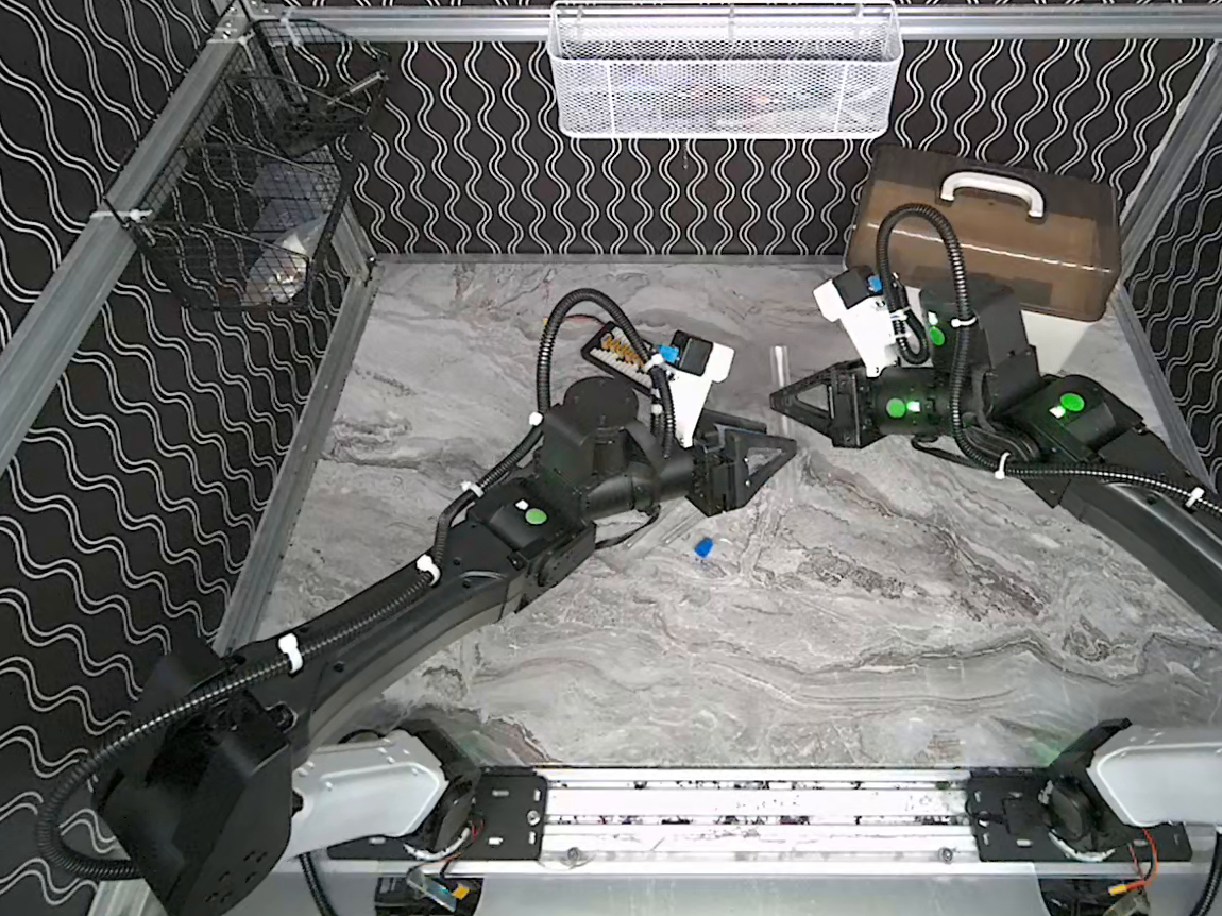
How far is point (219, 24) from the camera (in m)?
0.911
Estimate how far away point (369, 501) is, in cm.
97.9
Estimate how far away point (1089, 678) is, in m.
0.846
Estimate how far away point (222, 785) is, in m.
0.402
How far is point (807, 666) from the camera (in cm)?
85.4
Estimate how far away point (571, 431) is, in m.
0.570
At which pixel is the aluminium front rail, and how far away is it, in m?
(591, 821), 0.772 m
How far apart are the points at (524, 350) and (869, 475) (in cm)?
50.2
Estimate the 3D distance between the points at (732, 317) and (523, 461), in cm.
58.2
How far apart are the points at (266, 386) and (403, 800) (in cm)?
60.9
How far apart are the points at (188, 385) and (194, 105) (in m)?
0.295
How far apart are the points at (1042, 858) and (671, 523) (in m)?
0.489
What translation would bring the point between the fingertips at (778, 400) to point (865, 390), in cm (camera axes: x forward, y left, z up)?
-7.9, -6.4, 1.3
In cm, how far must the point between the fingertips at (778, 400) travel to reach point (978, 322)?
22.4
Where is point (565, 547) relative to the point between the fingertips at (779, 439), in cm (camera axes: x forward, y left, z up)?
-14.2, 17.3, -6.3
